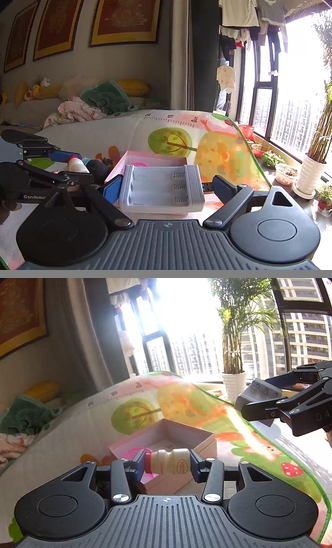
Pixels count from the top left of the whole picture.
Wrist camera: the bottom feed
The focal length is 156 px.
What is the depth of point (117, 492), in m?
0.065
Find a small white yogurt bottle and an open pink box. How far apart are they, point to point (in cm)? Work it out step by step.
Small white yogurt bottle: pixel (170, 461), depth ≈ 12.6 cm
Open pink box: pixel (204, 444), depth ≈ 31.9 cm
Difference in the image plane ≈ 8.1 cm
Depth difference = 31.9 - 12.6 = 19.3 cm
Straight-line distance = √(difference in the image plane² + depth difference²) = √(8.1² + 19.3²) = 20.9 cm
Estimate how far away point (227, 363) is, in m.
1.599
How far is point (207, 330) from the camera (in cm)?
201.6
